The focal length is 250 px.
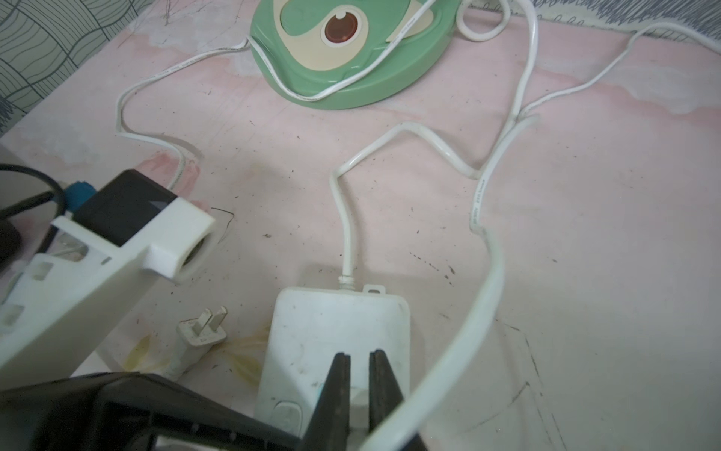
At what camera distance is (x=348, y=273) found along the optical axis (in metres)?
0.17

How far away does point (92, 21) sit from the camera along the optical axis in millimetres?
345

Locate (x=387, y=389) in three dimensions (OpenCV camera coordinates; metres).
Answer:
(0.009, 0.045, 0.073)

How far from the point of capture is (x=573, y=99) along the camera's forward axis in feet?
0.71

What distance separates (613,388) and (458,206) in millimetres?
128

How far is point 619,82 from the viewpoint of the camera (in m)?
0.22

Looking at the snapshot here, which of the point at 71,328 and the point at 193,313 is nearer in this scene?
the point at 71,328

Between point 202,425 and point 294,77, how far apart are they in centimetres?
24.5

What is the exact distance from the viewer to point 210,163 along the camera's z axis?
240 millimetres

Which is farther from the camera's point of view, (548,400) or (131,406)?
(548,400)

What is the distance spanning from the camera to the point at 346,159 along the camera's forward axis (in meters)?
0.22

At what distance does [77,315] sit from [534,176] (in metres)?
0.28

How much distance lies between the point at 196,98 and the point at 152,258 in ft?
0.76

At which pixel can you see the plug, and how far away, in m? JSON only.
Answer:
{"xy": [201, 335], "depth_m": 0.169}

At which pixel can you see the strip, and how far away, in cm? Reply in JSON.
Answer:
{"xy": [335, 331], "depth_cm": 13.8}

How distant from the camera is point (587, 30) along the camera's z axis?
24.8cm

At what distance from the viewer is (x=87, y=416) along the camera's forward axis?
3.24 inches

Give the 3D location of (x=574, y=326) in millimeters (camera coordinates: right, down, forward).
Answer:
(133, 59, 153)

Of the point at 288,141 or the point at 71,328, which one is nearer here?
the point at 71,328
